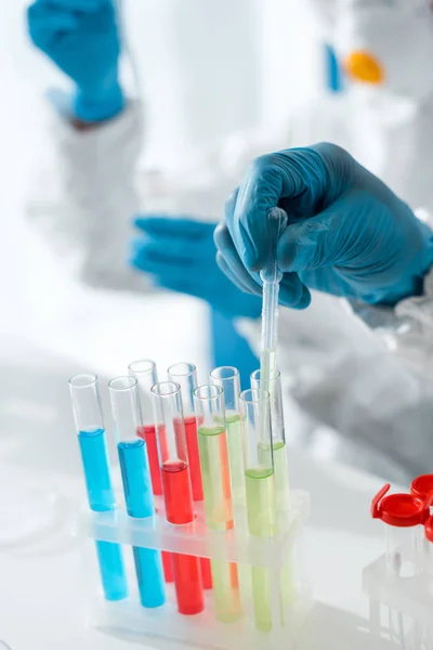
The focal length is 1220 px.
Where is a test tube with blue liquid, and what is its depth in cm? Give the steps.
Location: (136, 482)
Endpoints: (121, 378), (154, 606)
Size in the image = √((154 - 121)² + (606 - 378)²) = 230 px
True size ≈ 11.4 cm
Depth = focal length × true size / size in the image = 1220 × 11.4 / 230 = 60.5 cm
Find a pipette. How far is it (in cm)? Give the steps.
Location: (271, 299)
Endpoints: (264, 390), (277, 208)
Size in the image = √((277 - 264)² + (390 - 208)²) = 182 px
True size ≈ 8.9 cm
Depth = focal length × true size / size in the image = 1220 × 8.9 / 182 = 59.7 cm
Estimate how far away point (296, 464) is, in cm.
74.4
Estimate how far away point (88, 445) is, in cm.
61.6
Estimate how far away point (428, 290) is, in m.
0.750
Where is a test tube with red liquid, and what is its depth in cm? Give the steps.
Location: (176, 490)
Endpoints: (163, 381), (192, 613)
Size in the image = √((192 - 163)² + (613 - 381)²) = 234 px
True size ≈ 11.5 cm
Depth = focal length × true size / size in the image = 1220 × 11.5 / 234 = 60.0 cm
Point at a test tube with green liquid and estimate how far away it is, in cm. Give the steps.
Location: (279, 477)
Endpoints: (271, 373), (284, 620)
Size in the image = √((284 - 271)² + (620 - 373)²) = 247 px
True size ≈ 12.1 cm
Depth = focal length × true size / size in the image = 1220 × 12.1 / 247 = 59.8 cm
